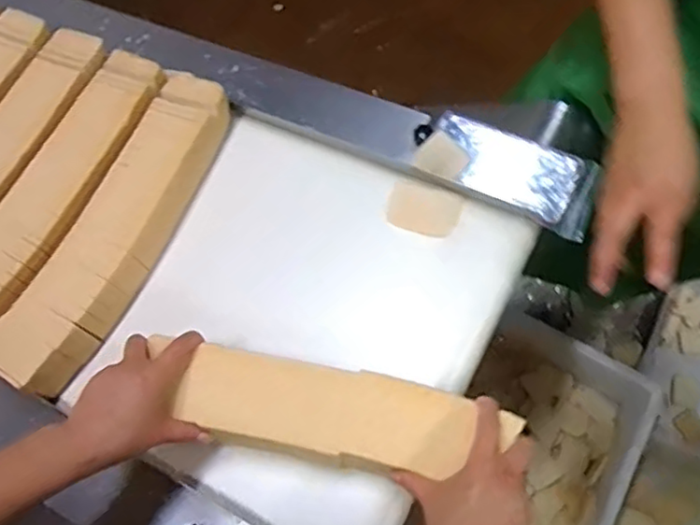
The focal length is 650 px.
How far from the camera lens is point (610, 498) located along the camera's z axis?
1.198 m

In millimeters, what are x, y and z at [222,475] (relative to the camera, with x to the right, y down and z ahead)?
(-123, 207, 632)

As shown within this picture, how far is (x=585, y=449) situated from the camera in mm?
1265

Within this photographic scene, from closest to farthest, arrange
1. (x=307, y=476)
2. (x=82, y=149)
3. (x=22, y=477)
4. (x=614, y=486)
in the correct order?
1. (x=22, y=477)
2. (x=307, y=476)
3. (x=82, y=149)
4. (x=614, y=486)

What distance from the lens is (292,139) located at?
0.762m

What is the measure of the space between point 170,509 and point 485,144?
0.492 meters

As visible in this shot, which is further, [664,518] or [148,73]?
[664,518]

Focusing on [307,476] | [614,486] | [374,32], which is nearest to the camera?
[307,476]

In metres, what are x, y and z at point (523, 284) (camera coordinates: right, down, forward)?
(0.413, 0.052, 1.555)

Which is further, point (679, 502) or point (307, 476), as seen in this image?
point (679, 502)

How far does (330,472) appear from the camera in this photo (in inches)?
24.51

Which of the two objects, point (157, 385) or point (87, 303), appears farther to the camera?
point (87, 303)

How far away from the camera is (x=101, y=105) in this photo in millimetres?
761

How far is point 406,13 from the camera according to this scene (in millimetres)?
2074

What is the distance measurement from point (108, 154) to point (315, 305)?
0.293m

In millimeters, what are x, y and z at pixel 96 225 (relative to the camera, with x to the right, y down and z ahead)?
(-272, -40, 699)

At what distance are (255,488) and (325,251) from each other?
253 millimetres

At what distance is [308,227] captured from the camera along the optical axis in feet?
2.375

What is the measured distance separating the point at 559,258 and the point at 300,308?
1.627ft

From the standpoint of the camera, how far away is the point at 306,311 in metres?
0.701

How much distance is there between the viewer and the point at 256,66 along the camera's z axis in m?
0.836

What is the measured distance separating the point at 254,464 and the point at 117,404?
16.8cm

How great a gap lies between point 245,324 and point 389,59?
5.375ft
